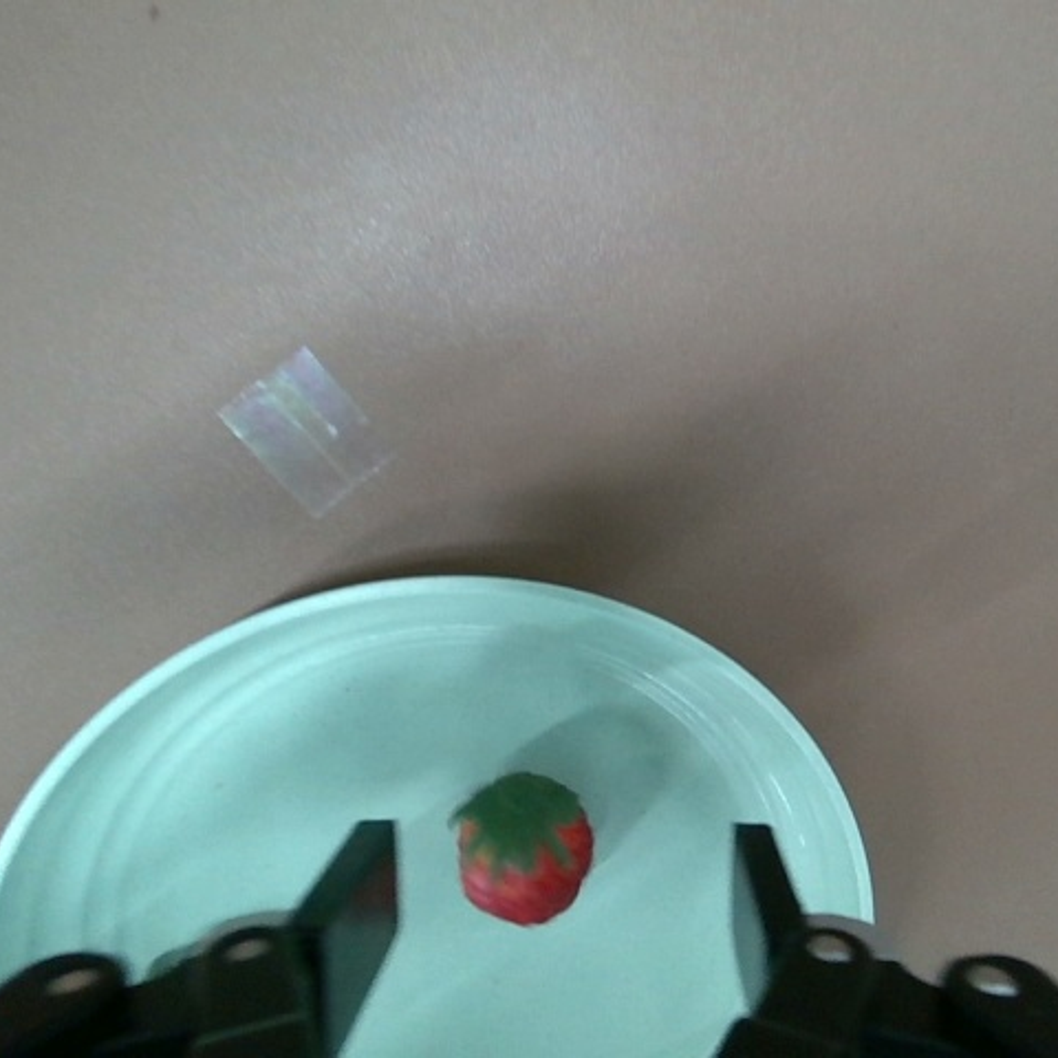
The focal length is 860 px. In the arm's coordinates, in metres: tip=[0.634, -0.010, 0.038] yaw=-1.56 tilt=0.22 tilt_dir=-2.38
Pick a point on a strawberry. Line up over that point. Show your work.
Strawberry: at (525, 832)
Where the gripper would land: (550, 777)
Error right in the picture ~ -0.007 m
Error up in the picture ~ -0.006 m
Picture right, in the arm's axes = (cos(yaw), sin(yaw)) = (cos(-1.56), sin(-1.56)) = (0.011, -1.000)
Picture up, in the arm's axes = (-sin(yaw), cos(yaw)) = (1.000, 0.011)
Move = error right * picture right + error up * picture up = -0.007 * (0.011, -1.000) + (-0.006) * (1.000, 0.011) = (-0.006, 0.007) m
Target = tip + move = (0.634, -0.010) + (-0.006, 0.007) = (0.628, -0.003) m
Distance to move = sqrt((-0.006)**2 + 0.007**2) = 0.009 m
Lined up already (within 0.02 m)? 0.009 < 0.02, so yes
